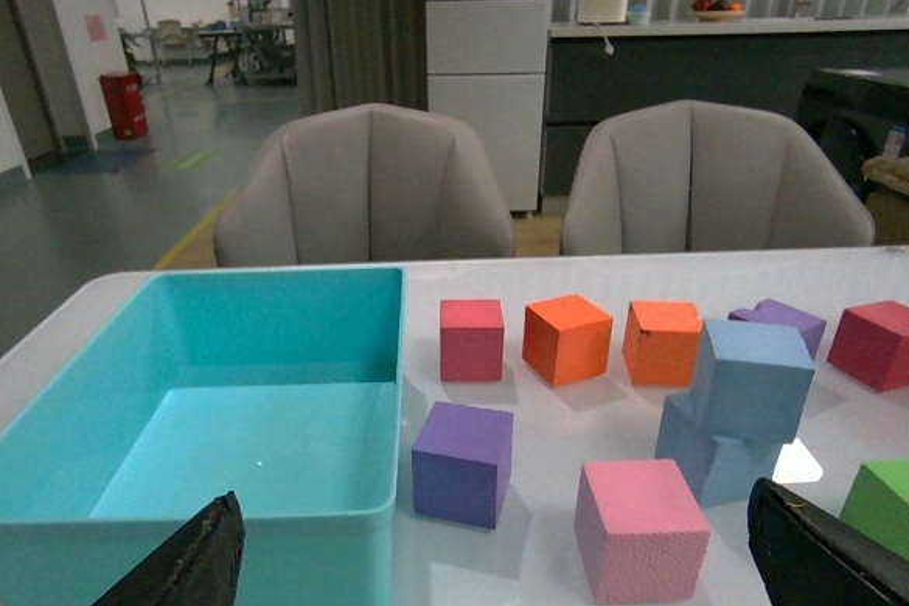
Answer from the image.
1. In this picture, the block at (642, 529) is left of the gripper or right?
Right.
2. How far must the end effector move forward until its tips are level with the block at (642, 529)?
171 mm.
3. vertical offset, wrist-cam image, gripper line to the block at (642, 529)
Down 186 mm.
